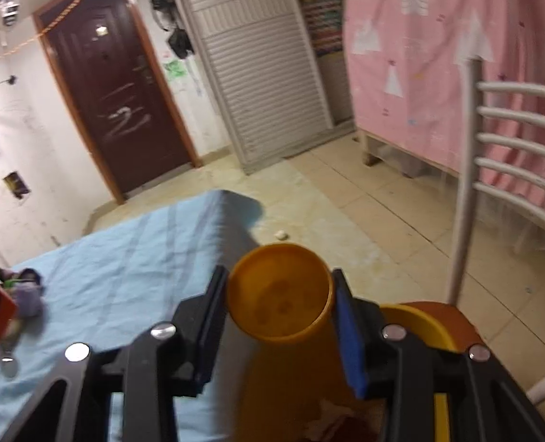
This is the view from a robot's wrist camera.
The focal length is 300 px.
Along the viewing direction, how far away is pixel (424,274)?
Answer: ~102.8 cm
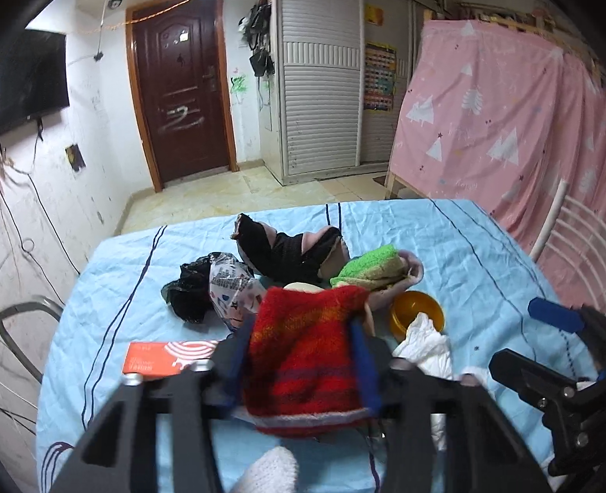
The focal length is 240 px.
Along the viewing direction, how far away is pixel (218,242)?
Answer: ~24.4 cm
